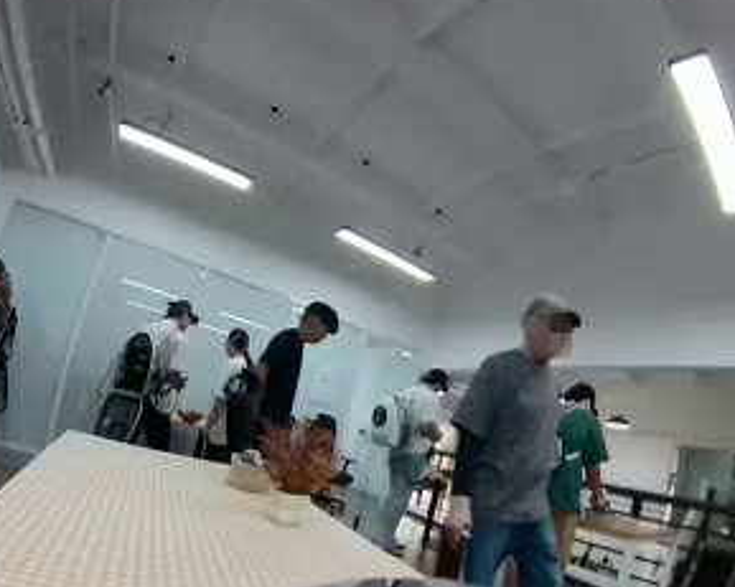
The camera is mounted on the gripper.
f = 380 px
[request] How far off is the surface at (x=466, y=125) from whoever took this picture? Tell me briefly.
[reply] Depth: 3.38 m.
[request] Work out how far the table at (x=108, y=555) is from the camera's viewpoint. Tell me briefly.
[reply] That's 0.41 m.
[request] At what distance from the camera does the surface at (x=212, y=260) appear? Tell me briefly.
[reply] Its depth is about 4.21 m.
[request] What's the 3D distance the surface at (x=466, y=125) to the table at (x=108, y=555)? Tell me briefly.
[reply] Close to 3.73 m.
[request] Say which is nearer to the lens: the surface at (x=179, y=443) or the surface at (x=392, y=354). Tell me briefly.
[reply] The surface at (x=179, y=443) is nearer the lens.
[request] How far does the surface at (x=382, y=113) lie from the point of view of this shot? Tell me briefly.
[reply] It's roughly 3.47 m from the lens.
